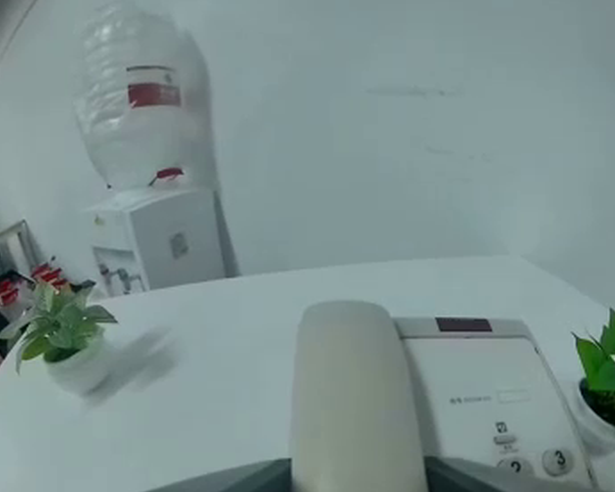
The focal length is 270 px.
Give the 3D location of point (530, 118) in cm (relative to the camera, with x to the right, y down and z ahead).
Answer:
(41.0, -28.1, 42.3)

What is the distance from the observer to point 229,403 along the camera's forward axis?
178 mm

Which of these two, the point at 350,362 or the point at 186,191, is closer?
the point at 350,362

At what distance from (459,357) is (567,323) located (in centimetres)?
29.6

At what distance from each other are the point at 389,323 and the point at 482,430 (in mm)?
73

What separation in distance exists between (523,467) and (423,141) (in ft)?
1.921

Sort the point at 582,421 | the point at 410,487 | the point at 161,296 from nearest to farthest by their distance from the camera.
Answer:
the point at 410,487 < the point at 582,421 < the point at 161,296

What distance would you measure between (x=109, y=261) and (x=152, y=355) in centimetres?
59.6

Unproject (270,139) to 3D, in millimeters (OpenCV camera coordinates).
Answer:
(-96, -268, 698)

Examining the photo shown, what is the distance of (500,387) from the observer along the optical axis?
109mm

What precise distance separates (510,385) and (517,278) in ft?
1.216

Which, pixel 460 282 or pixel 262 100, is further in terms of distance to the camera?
pixel 262 100

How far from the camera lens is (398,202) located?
23.50 inches

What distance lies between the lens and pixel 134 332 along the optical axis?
0.273 metres

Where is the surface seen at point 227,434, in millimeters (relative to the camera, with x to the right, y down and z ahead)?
(-60, 124, 152)

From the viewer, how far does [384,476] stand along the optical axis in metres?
0.061

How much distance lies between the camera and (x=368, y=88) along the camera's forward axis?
56.0cm

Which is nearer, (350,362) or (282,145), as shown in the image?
(350,362)

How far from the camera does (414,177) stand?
22.31 inches

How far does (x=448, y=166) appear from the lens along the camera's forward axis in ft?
1.732

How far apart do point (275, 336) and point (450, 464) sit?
21.4 centimetres

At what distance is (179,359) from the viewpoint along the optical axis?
0.753ft

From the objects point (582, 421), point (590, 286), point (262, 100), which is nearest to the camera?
point (582, 421)
